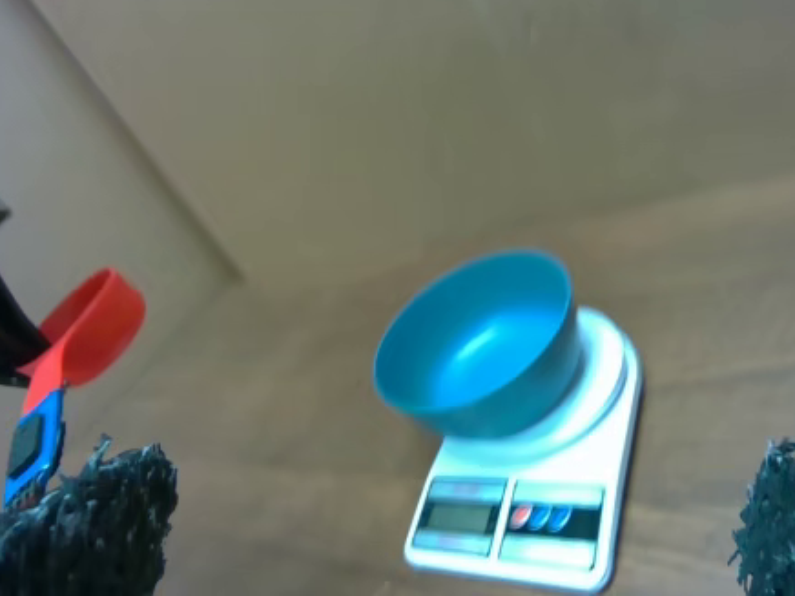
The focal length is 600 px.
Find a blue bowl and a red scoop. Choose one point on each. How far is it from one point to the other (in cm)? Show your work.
Blue bowl: pixel (478, 352), depth ~ 52.5 cm
Red scoop: pixel (90, 328), depth ~ 28.1 cm
Gap across the image ~ 19.6 cm
Depth gap = 52.5 - 28.1 = 24.4 cm
Distance = sqrt(gap across the image**2 + depth gap**2) = sqrt(19.6**2 + 24.4**2) = 31.3 cm
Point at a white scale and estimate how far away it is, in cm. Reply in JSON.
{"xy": [518, 507], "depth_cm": 40.2}
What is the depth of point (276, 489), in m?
0.57
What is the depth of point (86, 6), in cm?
80.6
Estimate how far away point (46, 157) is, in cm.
88.4
